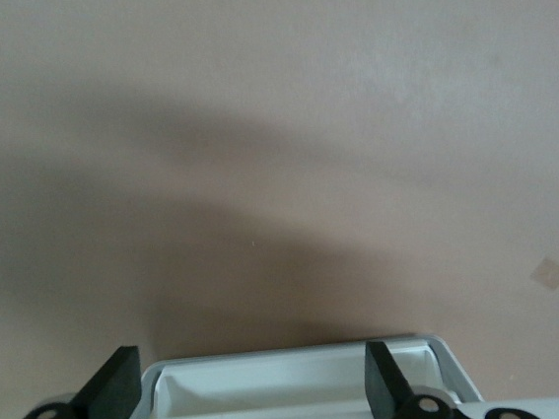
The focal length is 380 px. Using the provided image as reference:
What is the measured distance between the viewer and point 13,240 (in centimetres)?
34.3

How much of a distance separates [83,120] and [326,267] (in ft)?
0.79

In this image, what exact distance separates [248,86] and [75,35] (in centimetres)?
13.8

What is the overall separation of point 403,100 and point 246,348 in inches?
10.52

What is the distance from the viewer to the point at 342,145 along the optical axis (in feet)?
1.03

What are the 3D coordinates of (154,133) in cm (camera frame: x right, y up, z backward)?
(-10.3, 6.2, -31.3)

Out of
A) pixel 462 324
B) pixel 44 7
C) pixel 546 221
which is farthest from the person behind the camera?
pixel 462 324

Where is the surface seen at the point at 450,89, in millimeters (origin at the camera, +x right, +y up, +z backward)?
(134, 95, -298)

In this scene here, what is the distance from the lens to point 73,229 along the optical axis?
1.113ft

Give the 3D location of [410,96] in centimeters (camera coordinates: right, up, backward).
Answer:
(10.4, 9.0, -30.0)

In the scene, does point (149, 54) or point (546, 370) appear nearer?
point (149, 54)

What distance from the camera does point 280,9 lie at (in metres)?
0.28

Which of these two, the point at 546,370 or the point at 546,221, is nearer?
the point at 546,221

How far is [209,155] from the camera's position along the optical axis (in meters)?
0.32

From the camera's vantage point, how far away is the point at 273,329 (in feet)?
1.20

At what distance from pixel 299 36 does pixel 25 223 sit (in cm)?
28.6

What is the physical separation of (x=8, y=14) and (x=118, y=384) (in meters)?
0.30

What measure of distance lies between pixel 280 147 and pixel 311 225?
0.239 ft

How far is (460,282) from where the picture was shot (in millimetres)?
345

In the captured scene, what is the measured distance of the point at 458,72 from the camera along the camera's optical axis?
0.965ft

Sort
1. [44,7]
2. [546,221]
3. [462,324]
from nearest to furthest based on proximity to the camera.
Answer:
[44,7] → [546,221] → [462,324]

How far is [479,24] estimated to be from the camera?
0.932 ft

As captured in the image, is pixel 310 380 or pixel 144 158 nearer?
pixel 144 158
